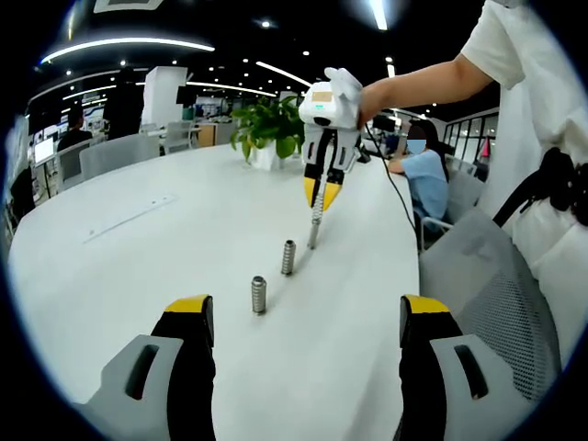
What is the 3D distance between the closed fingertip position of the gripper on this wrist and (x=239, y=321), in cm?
12.7

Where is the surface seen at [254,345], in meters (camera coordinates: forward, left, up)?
(0.169, 0.051, -0.140)

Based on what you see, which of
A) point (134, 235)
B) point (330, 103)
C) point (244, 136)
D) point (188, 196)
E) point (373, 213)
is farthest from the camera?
point (244, 136)

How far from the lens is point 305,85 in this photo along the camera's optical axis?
17.344 ft

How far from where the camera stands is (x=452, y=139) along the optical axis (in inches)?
162.35

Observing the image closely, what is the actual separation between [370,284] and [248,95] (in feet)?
22.386

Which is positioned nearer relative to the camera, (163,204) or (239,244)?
(239,244)

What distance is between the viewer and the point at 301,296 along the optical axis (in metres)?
0.243

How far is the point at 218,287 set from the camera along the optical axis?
23.2 cm

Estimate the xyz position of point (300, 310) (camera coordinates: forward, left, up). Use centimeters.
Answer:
(22.3, 0.1, -11.9)

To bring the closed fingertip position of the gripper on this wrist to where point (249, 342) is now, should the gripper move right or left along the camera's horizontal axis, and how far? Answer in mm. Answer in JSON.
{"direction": "left", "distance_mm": 60}

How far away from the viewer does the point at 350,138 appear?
25.3 centimetres

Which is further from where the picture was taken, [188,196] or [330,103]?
[188,196]

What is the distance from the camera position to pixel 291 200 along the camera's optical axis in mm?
513

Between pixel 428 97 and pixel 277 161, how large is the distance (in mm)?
605

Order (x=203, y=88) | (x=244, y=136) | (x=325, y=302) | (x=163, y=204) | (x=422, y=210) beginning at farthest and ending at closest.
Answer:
(x=203, y=88)
(x=422, y=210)
(x=244, y=136)
(x=163, y=204)
(x=325, y=302)

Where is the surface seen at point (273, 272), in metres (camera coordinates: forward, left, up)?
(0.275, 0.041, -0.084)

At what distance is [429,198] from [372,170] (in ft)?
1.359

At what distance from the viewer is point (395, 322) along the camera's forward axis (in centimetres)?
21.0

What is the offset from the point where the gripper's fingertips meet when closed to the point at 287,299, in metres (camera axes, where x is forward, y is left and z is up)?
(0.121, 0.022, -0.051)

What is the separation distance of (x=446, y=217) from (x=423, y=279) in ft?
3.410

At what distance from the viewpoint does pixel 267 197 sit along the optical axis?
0.506 meters

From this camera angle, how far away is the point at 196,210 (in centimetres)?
39.6

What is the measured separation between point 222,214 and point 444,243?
18.19 inches

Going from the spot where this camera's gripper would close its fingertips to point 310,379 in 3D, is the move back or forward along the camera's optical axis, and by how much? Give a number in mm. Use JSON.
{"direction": "forward", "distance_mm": 25}

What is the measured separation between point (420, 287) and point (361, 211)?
0.884ft
